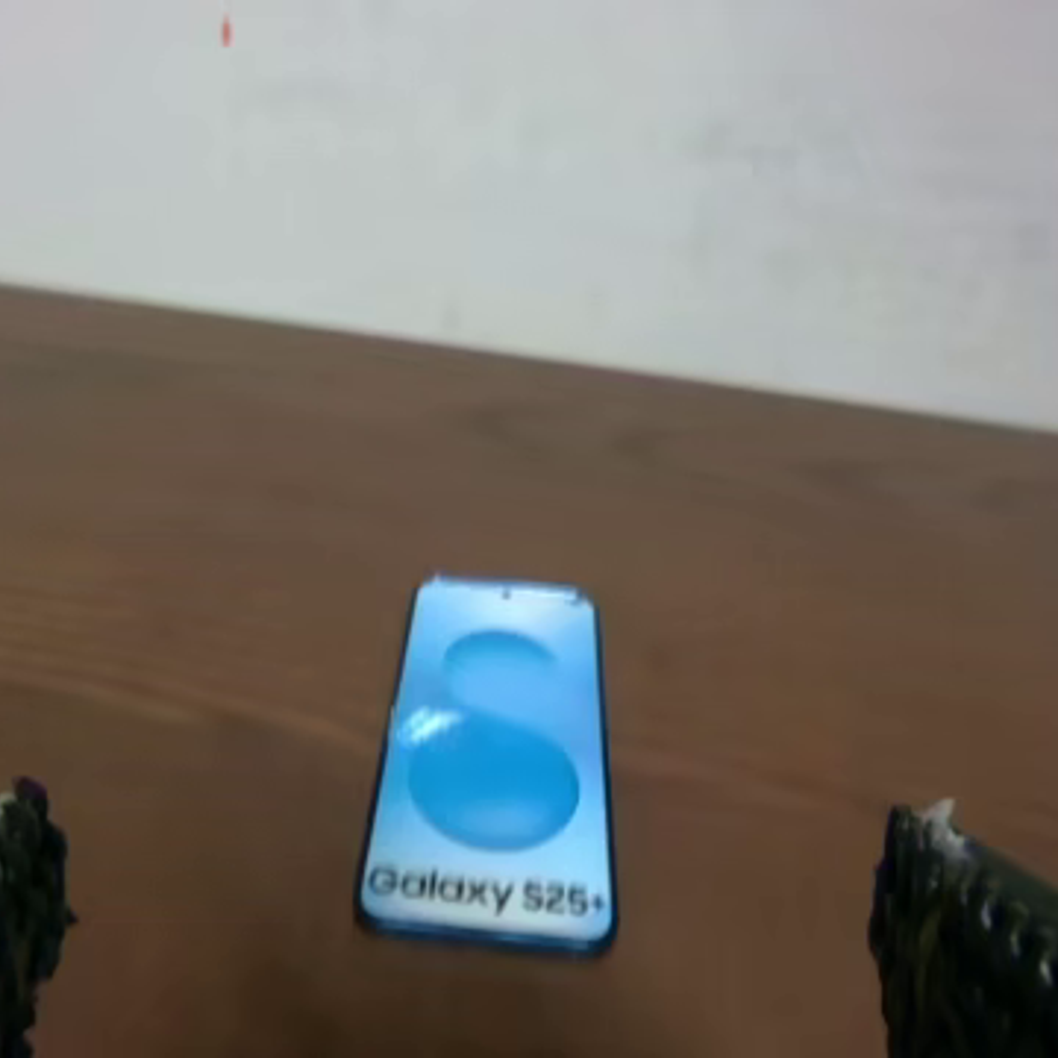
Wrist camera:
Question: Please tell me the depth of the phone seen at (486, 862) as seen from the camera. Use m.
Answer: 0.280

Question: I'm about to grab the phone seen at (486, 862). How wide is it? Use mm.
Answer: 74

